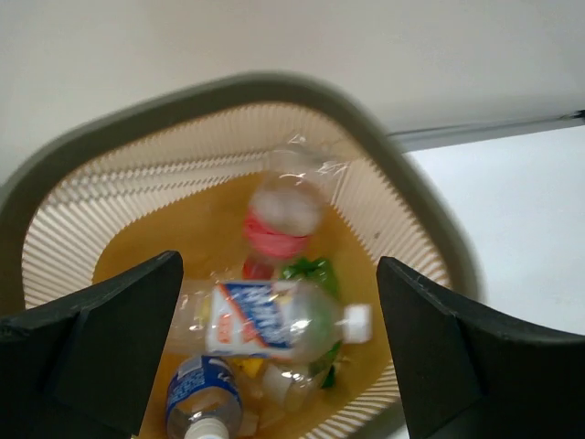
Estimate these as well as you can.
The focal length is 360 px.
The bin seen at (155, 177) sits 0.181 m from the gripper's fingertips.
